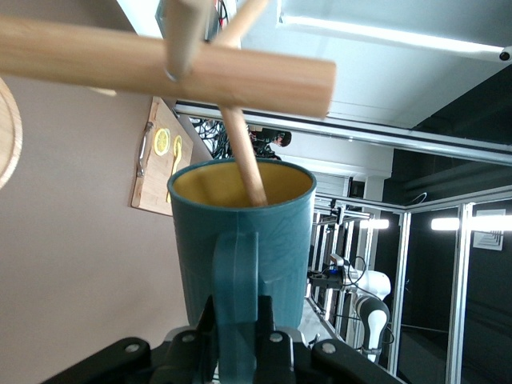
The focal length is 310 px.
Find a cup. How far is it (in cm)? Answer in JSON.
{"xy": [242, 251], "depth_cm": 13.3}
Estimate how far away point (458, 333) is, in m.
1.316
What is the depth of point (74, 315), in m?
0.476
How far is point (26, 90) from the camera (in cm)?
33.0
